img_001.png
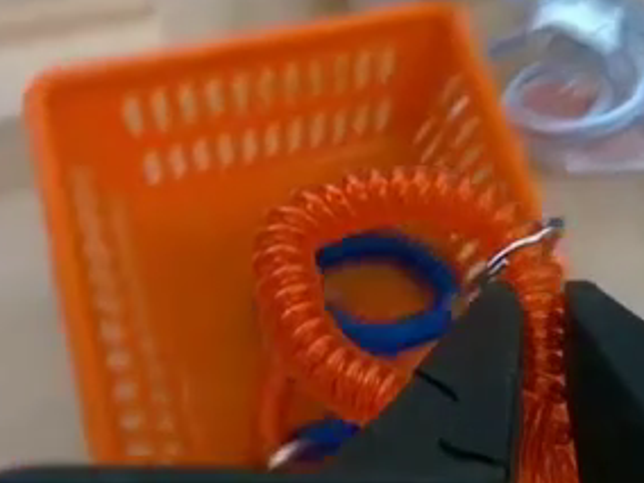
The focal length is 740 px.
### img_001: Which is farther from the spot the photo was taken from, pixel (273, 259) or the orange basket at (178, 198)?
The orange basket at (178, 198)

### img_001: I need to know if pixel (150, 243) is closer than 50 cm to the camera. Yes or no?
Yes

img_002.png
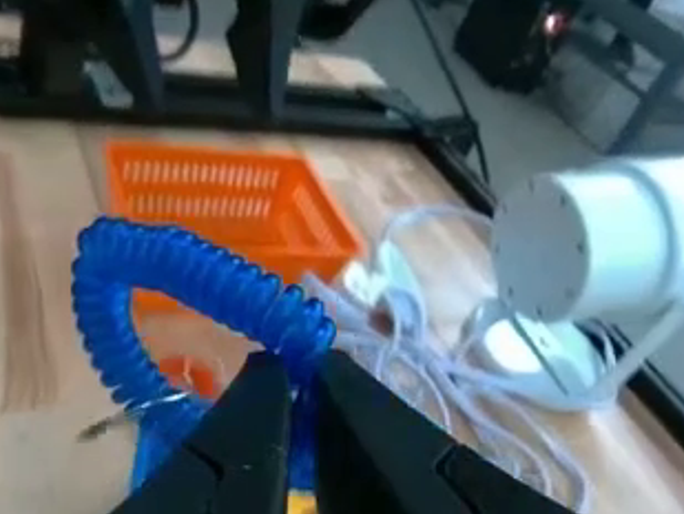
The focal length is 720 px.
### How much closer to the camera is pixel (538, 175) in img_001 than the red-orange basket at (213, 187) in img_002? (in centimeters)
27.2 cm

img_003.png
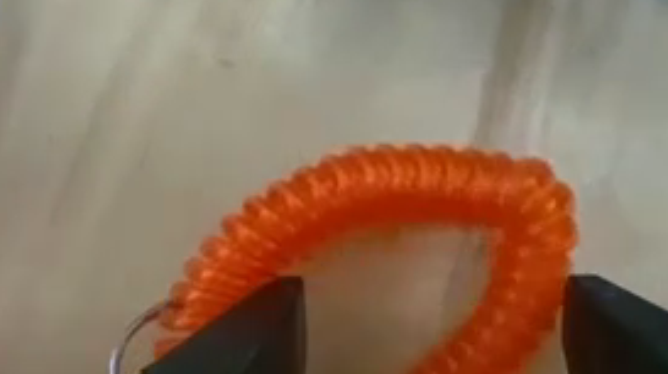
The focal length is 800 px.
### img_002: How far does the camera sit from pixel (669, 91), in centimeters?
About 330.6 cm

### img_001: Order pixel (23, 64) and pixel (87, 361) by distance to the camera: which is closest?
Pixel (87, 361)

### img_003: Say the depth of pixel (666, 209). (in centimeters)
About 11.4 cm

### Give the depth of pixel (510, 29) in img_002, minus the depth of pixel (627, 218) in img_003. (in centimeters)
331.8 cm

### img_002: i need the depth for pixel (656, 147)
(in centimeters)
About 340.2 cm

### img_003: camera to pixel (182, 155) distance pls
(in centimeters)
About 11.4 cm

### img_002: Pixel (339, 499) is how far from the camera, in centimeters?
About 8.4 cm

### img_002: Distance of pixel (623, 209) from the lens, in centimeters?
About 43.3 cm

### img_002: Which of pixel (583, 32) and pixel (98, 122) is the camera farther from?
Pixel (583, 32)

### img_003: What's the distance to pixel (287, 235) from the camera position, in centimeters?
About 10.7 cm

